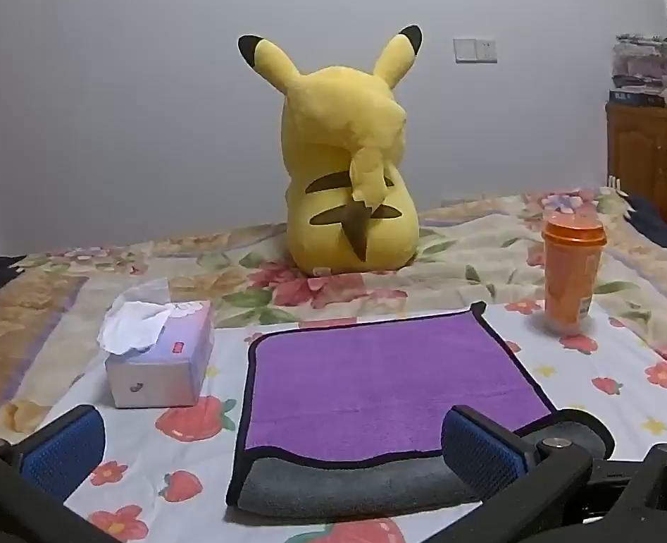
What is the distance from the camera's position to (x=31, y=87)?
1614mm

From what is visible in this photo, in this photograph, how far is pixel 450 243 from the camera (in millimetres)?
1016

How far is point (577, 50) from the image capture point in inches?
71.20

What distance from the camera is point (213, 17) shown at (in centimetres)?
164.2

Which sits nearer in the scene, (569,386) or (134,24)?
(569,386)

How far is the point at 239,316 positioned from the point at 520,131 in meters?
1.56

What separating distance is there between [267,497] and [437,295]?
0.50 m

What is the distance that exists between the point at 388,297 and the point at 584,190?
72.8 centimetres

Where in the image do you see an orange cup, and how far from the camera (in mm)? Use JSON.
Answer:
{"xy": [572, 271], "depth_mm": 574}

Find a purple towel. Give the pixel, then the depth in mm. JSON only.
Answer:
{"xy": [383, 386], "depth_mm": 521}

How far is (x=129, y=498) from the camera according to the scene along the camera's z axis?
0.37m

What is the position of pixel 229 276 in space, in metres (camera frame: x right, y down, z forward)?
(-0.189, 0.008, 0.942)

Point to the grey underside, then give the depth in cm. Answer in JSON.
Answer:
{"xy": [358, 489], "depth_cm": 36.4}

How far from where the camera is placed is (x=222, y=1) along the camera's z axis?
1.63m

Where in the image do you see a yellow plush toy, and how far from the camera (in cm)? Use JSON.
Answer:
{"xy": [345, 175], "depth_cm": 86.8}

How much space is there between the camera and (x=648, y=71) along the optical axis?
1.62 m

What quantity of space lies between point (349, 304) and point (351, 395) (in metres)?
0.28

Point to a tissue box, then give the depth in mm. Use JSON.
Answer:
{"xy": [160, 357], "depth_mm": 488}

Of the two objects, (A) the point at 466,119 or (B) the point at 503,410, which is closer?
(B) the point at 503,410

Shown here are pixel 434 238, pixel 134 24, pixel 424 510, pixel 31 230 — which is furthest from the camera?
pixel 31 230

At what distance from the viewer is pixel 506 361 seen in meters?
0.55

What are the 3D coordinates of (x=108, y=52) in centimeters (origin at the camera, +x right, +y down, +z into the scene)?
(-77.7, -78.8, 162.3)
